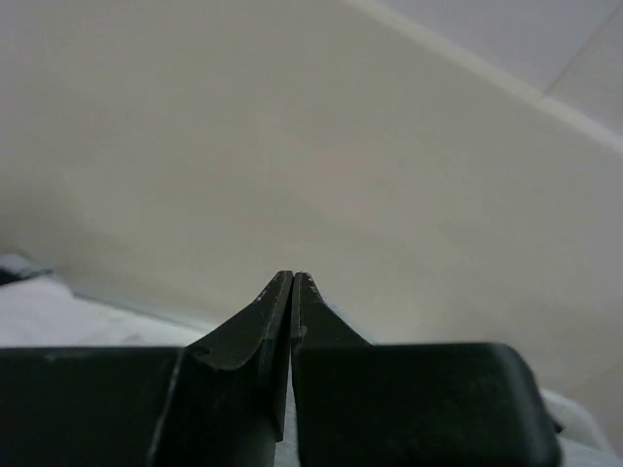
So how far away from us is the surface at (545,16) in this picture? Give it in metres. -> I'd estimate 0.382 metres.
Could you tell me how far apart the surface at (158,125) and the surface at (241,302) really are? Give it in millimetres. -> roughly 330 millimetres
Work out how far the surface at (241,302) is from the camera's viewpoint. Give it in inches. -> About 26.3 inches.
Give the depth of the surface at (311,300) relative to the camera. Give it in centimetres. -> Close to 10.8 centimetres.
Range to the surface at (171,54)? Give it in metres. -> 0.415 metres, roughly.
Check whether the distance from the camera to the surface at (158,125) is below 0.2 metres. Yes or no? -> No.
